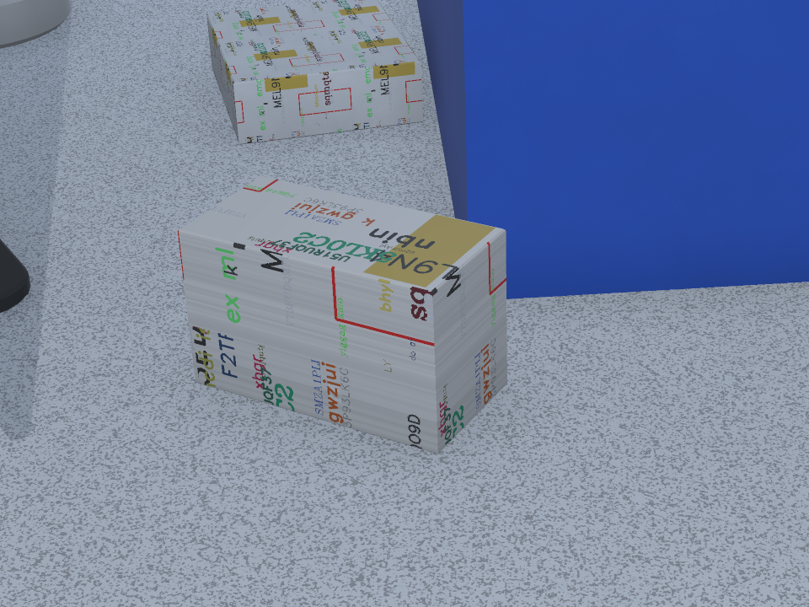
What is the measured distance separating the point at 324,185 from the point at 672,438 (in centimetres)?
30.6

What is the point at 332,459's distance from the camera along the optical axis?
662mm

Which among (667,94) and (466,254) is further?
(667,94)

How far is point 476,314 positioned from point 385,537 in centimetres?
10.5

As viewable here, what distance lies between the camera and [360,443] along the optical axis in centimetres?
67.2

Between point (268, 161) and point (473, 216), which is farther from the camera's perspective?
point (268, 161)

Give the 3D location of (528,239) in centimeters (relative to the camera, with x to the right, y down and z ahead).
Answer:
(5.9, -3.0, 76.1)

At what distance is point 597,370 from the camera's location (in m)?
0.71

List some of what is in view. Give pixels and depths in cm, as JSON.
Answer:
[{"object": "box", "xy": [348, 309], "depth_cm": 65.2}]

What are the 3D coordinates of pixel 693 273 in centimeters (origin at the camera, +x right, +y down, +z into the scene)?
(13.9, -1.4, 77.4)

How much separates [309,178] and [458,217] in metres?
0.12

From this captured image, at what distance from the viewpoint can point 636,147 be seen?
0.74m

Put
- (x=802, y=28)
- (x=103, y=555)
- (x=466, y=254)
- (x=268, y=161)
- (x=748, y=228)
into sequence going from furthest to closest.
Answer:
(x=268, y=161) > (x=748, y=228) > (x=802, y=28) > (x=466, y=254) > (x=103, y=555)

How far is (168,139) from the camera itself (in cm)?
96.6

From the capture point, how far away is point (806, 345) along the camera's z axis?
727mm

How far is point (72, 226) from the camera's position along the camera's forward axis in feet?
2.84

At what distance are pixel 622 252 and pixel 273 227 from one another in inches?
7.12

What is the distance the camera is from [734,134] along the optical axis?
740mm
